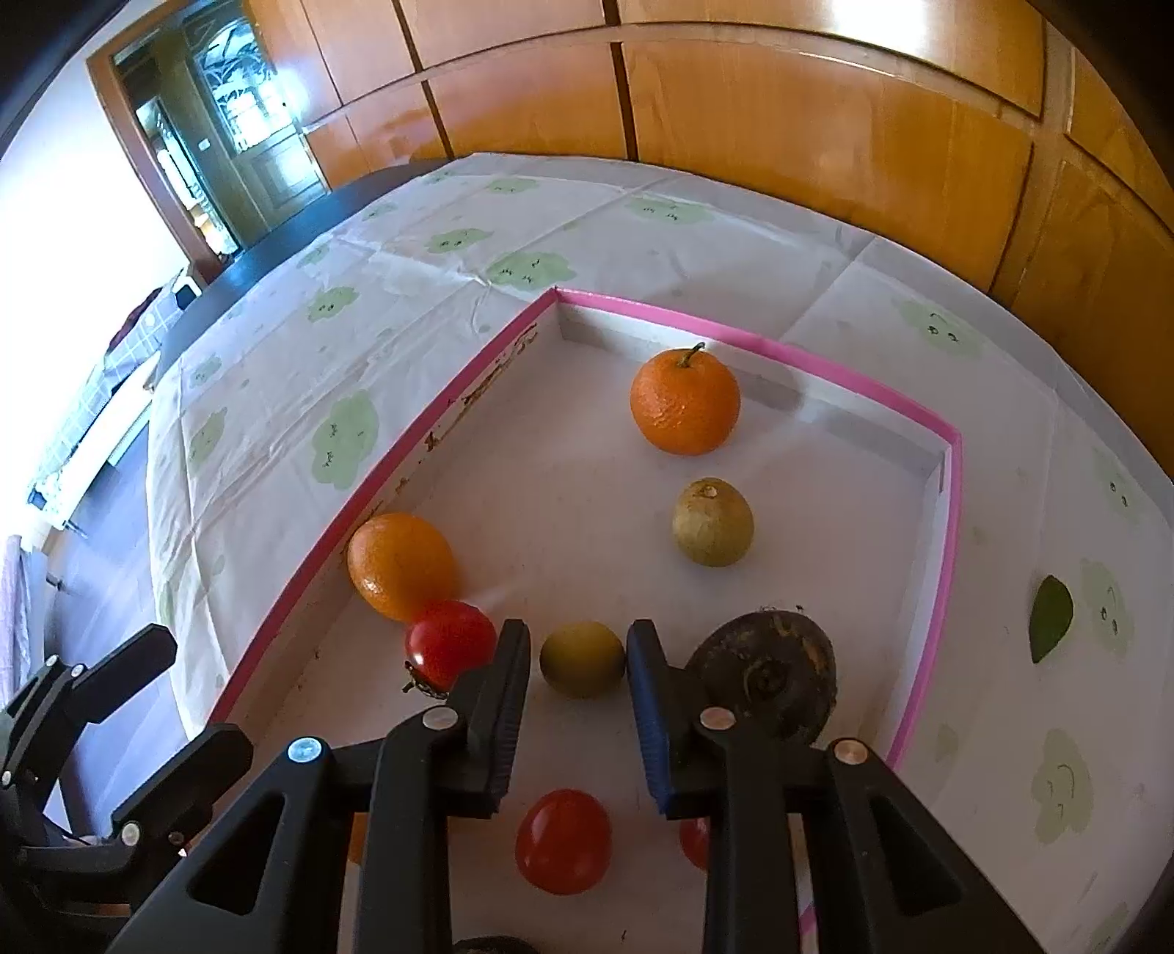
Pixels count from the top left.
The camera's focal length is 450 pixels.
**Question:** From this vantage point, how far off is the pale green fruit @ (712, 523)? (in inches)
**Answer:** 5.2 inches

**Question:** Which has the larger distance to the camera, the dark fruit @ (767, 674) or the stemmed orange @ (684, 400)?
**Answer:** the stemmed orange

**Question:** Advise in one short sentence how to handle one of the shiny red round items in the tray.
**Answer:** Grip it gently so its thin skin doesn't split.

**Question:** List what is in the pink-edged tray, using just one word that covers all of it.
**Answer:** Fruit

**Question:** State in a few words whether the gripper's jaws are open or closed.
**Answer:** Open, with a gap between them

